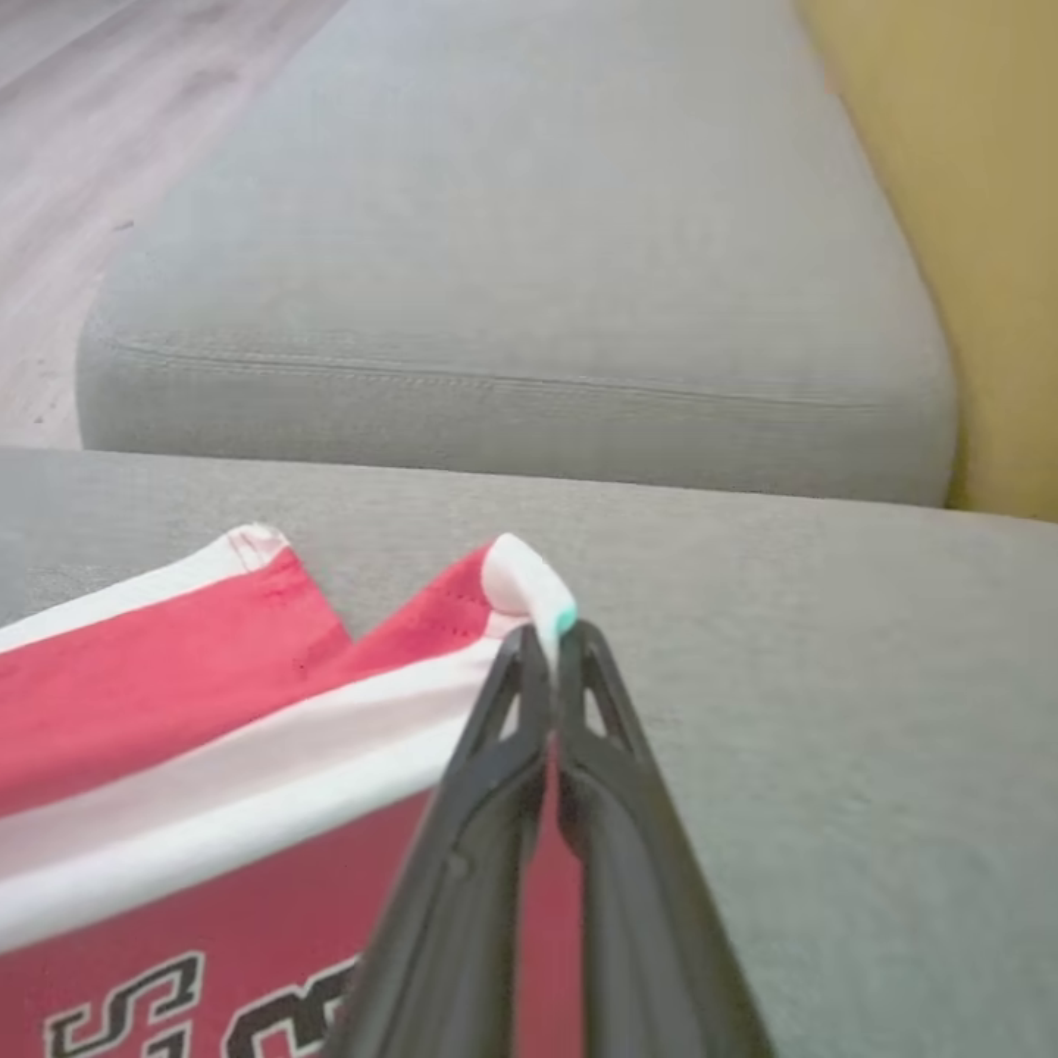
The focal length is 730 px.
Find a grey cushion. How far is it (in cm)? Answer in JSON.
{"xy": [525, 254], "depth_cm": 43.0}
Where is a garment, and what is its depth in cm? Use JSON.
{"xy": [49, 854], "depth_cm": 18.1}
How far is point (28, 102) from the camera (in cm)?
145.9
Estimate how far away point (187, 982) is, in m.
0.163
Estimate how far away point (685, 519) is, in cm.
29.3
